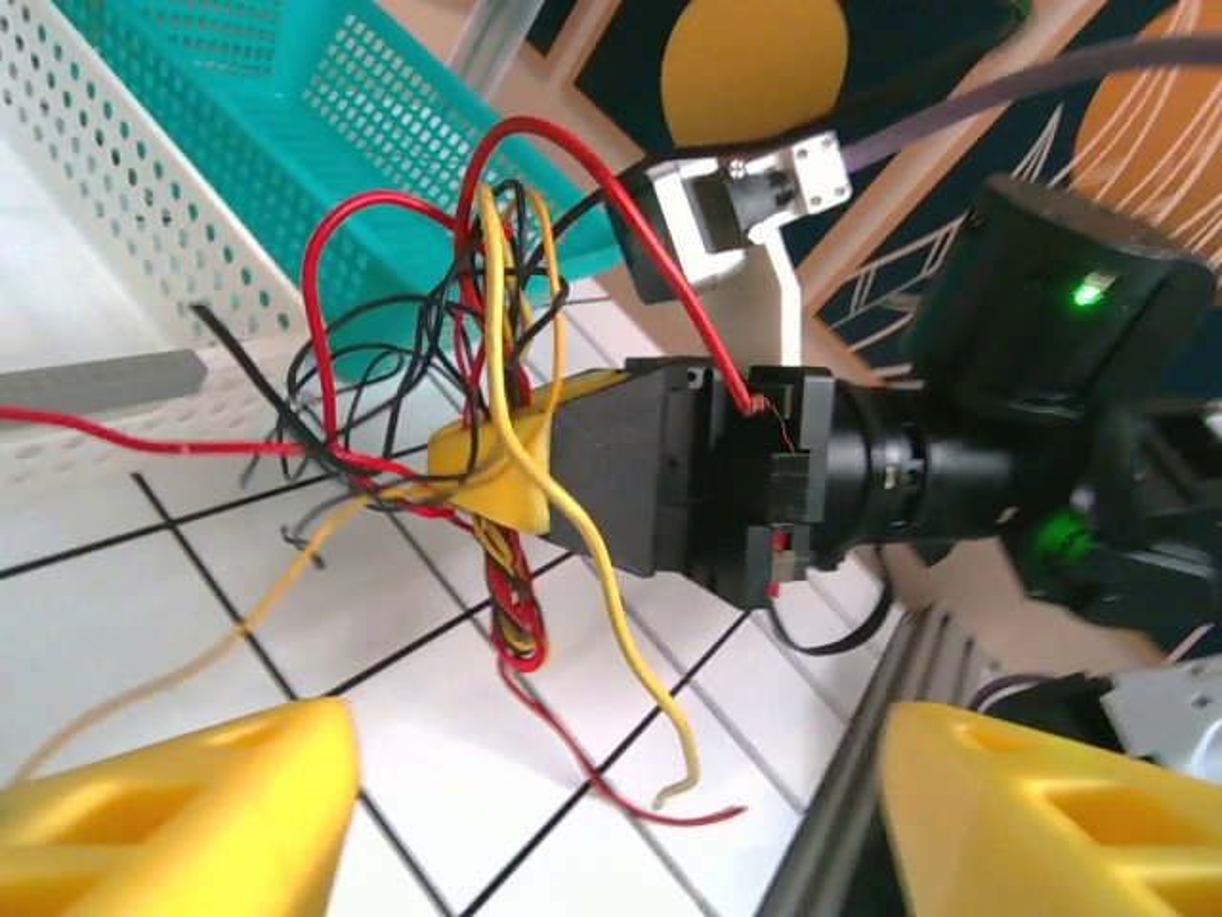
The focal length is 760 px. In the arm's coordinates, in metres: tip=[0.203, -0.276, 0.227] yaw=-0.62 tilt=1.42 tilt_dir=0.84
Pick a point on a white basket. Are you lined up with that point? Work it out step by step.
White basket: pixel (163, 243)
Where the gripper would land if lowered straight down: below the image
Gap right in the image ≈ -0.152 m
Gap up in the image ≈ 0.303 m
Image right, in the arm's axes = (cos(yaw), sin(yaw)) = (cos(-0.62), sin(-0.62)) = (0.814, -0.581)
Image up, in the arm's axes = (-sin(yaw), cos(yaw)) = (0.581, 0.814)
Move = gap right × image right + gap up × image up = -0.152 × (0.814, -0.581) + 0.303 × (0.581, 0.814) = (0.052, 0.335) m
New position = tip + move = (0.203, -0.276) + (0.052, 0.335) = (0.255, 0.059) m
Distance to move = √(0.052² + 0.335²) = 0.339 m
Lined up (within 0.02 m)? 0.339 ≥ 0.02, so no
